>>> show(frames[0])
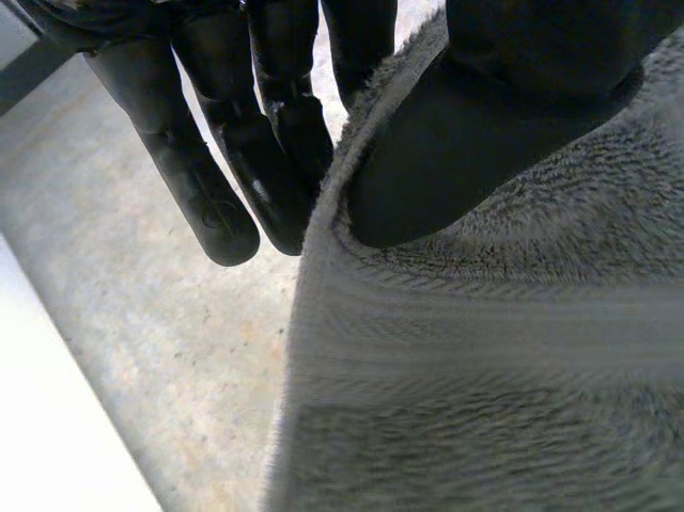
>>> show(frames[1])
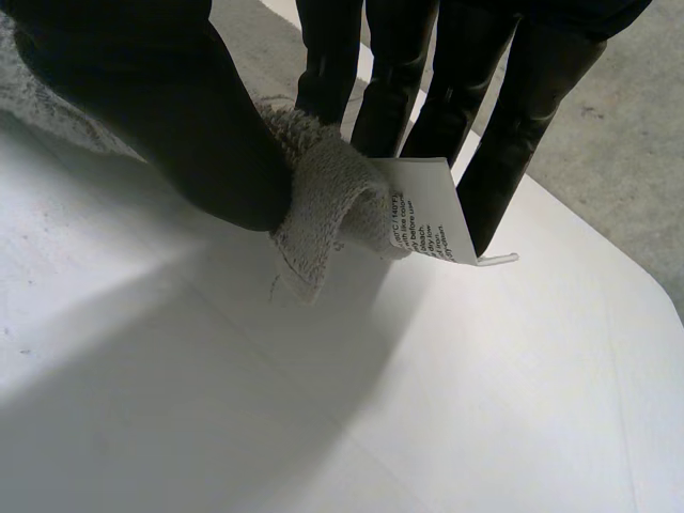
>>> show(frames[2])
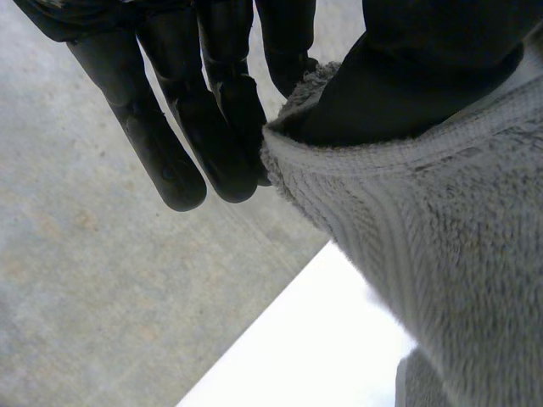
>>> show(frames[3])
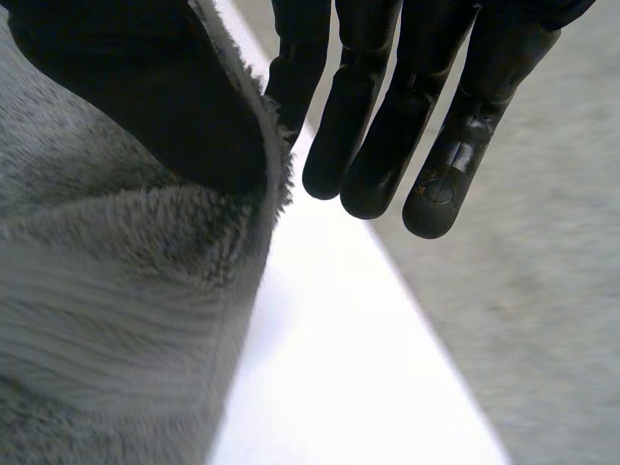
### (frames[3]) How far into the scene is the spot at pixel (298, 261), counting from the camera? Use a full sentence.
Looking through the camera, the spot at pixel (298, 261) is about 0.524 meters away.

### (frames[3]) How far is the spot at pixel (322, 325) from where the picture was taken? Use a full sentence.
Looking through the camera, the spot at pixel (322, 325) is about 0.501 meters away.

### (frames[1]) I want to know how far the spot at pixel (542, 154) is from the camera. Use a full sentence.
As far as I can tell, the spot at pixel (542, 154) is 0.579 meters from the camera.

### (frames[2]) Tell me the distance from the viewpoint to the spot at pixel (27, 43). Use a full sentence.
The scene depth at the spot at pixel (27, 43) is 0.678 meters.

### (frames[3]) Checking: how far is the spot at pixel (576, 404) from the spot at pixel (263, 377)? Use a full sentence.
The segment joining the spot at pixel (576, 404) and the spot at pixel (263, 377) has a length of 0.455 meters.

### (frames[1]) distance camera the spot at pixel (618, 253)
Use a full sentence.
Relative to the camera, the spot at pixel (618, 253) sits at a depth of 0.559 meters.

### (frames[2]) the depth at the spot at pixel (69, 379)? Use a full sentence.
The scene depth at the spot at pixel (69, 379) is 0.632 meters.

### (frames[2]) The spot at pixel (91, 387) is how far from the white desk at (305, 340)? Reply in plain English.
Straight-line distance, the white desk at (305, 340) to the spot at pixel (91, 387): 0.437 meters.

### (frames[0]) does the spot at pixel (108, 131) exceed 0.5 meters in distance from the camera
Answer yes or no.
yes

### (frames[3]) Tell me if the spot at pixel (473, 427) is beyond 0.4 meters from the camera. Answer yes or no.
yes

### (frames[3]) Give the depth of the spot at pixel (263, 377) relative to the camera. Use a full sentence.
The distance from the camera to the spot at pixel (263, 377) is 0.415 meters.

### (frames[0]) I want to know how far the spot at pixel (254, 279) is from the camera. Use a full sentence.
The camera sees the spot at pixel (254, 279) at a depth of 0.696 meters.

